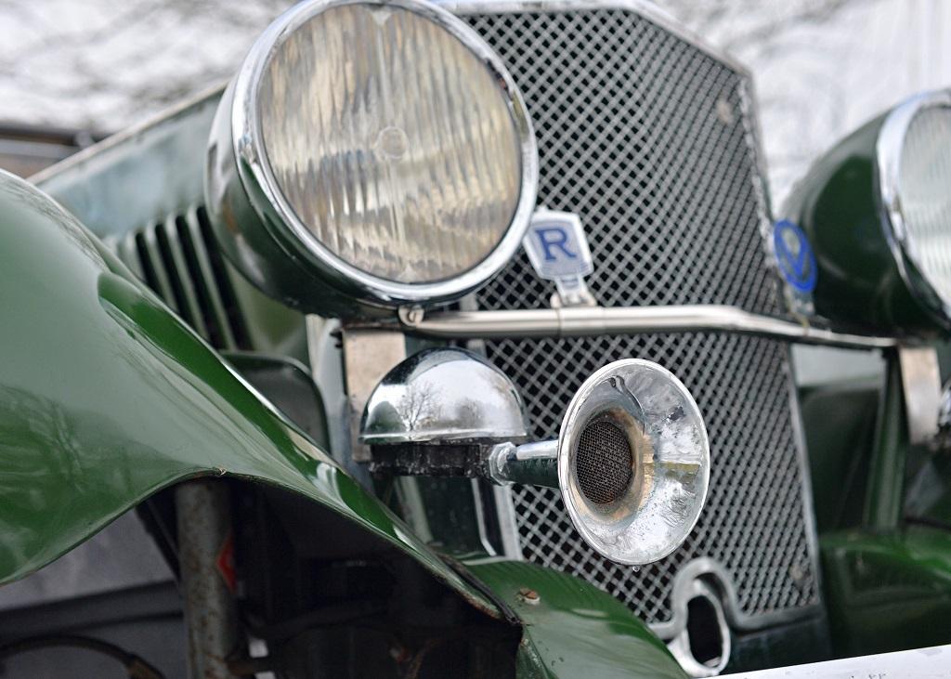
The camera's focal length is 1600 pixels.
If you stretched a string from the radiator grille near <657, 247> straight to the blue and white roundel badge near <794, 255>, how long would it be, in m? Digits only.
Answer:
0.157
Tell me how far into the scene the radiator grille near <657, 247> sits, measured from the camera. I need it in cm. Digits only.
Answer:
134.3
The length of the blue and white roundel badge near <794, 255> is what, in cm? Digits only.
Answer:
6.8
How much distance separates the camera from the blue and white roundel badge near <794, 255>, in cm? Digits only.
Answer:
142.8
